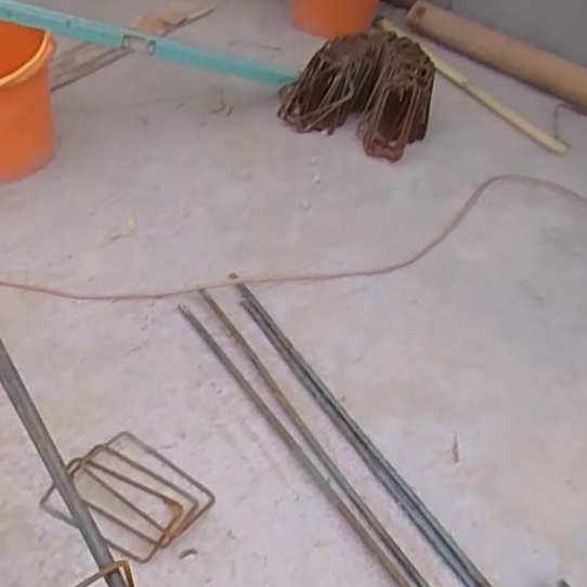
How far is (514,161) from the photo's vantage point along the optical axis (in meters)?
1.272

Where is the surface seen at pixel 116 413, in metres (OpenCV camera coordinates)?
(-0.224, 0.151, 0.789)

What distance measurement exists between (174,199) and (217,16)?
826 mm

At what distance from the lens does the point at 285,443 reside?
0.764 meters

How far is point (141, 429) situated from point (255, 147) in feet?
2.255

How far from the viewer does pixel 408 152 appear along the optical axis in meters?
1.280

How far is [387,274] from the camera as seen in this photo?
3.401 feet

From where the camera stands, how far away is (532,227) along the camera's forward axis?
1.120m

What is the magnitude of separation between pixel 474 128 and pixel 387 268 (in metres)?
0.526

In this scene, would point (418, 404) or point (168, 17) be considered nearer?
point (418, 404)

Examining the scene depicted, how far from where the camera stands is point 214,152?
1.267 meters

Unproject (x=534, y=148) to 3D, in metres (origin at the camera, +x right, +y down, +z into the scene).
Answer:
(0.504, -0.302, 1.303)

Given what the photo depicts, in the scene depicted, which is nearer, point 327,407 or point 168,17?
point 327,407

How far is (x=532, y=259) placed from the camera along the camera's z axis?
106.3cm

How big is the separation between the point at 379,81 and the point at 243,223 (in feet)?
1.390

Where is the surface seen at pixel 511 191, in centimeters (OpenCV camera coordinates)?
(42.3, -19.8, 120.8)

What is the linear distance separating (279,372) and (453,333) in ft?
0.906

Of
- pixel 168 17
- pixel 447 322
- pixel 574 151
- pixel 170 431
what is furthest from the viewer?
pixel 168 17

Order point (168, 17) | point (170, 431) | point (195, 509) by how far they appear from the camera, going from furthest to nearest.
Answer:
point (168, 17) > point (170, 431) > point (195, 509)

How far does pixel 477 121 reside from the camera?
1392 millimetres

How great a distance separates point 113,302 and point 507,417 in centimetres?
60.1

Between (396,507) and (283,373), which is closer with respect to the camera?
(396,507)

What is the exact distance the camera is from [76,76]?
4.647 ft
